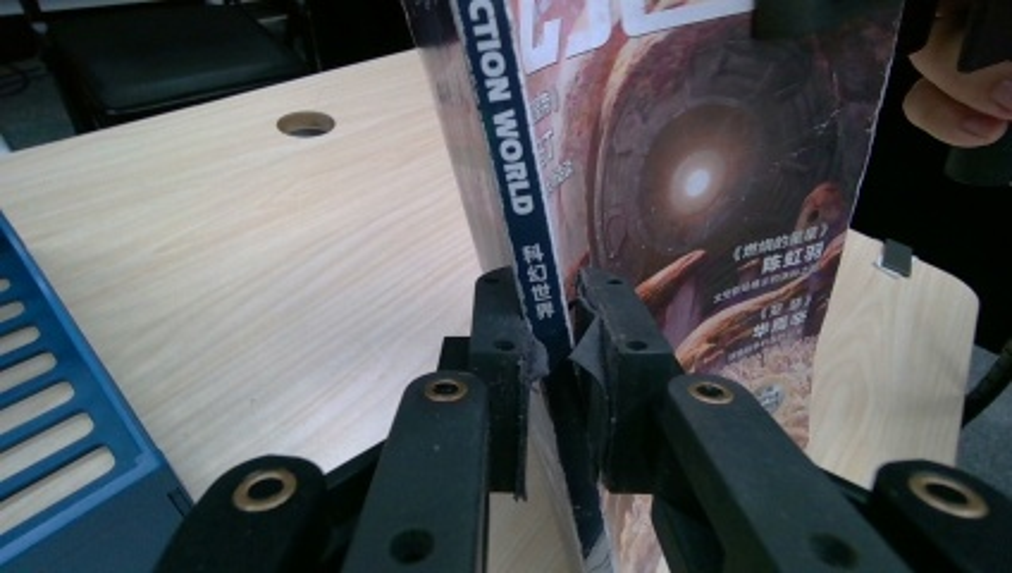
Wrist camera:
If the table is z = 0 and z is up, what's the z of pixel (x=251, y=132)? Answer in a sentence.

Its height is 0.0 centimeters.

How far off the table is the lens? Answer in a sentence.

It's 23.1 centimeters up.

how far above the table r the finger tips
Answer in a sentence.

The tips are 14.9 centimeters up.

